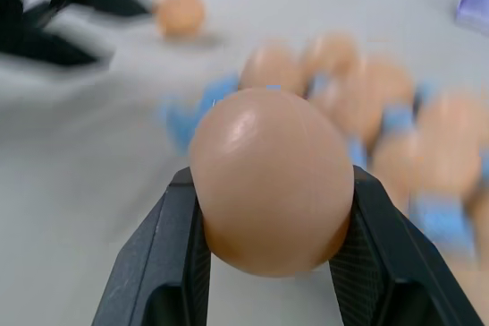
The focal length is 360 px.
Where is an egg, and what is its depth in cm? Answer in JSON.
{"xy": [273, 168], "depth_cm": 6.6}
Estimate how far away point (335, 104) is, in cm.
19.0
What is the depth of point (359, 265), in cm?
6.7
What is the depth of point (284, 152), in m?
0.067
